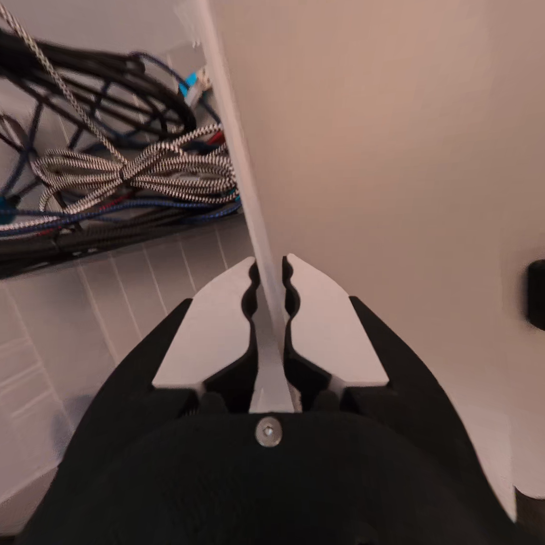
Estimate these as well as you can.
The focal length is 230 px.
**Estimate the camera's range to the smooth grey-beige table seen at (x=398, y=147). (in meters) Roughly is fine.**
0.16 m.

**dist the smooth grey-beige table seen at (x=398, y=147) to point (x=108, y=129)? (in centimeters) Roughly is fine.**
22 cm.

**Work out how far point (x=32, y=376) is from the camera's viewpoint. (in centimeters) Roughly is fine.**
23 cm.

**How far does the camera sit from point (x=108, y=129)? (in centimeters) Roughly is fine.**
18 cm.

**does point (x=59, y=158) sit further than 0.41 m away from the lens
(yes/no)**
No.

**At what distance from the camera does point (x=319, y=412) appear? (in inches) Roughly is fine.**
2 in.

